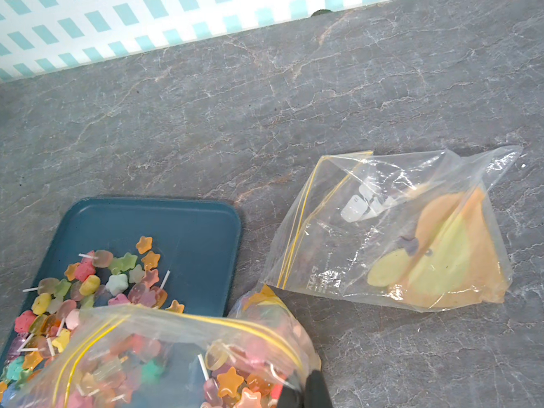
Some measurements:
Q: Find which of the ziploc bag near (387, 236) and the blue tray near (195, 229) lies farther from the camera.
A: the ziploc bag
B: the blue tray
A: B: the blue tray
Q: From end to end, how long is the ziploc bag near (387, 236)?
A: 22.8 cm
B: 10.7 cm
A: A: 22.8 cm
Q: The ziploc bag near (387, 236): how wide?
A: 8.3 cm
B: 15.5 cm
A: B: 15.5 cm
